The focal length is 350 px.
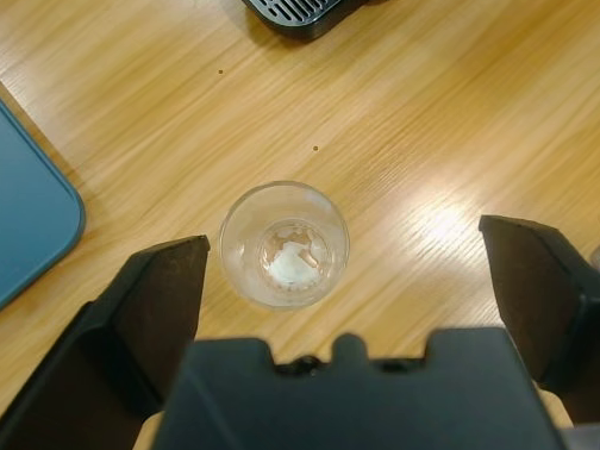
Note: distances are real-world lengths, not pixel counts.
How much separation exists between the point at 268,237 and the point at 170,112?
127 millimetres

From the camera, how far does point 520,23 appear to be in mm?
308

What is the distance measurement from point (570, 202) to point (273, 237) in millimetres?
247

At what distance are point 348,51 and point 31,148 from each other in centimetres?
26.1

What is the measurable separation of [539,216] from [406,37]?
18.7cm

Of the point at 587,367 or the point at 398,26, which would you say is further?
the point at 398,26

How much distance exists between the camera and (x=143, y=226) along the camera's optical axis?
0.29 m

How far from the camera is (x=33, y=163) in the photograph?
29.8 cm

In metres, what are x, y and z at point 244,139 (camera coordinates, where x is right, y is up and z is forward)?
(-0.043, 0.067, 0.297)

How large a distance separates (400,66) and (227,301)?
0.785ft

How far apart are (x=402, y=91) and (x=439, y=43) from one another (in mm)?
55

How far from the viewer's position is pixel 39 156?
29.8cm

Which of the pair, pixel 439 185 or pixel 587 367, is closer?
pixel 587 367

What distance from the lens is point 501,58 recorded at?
30.2cm

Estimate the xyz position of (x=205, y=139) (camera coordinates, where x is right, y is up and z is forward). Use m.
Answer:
(-0.074, 0.066, 0.298)

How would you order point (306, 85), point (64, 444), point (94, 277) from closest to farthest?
point (64, 444) < point (94, 277) < point (306, 85)

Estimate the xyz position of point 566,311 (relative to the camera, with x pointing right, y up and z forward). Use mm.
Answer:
(58, -19, 70)

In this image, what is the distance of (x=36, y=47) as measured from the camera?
0.32m

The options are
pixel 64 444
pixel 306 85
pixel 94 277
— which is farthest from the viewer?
pixel 306 85

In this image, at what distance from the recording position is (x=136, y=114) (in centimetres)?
30.4

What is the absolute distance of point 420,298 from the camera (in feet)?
0.87

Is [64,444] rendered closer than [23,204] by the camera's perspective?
Yes

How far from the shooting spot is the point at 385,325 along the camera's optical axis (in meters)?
0.26
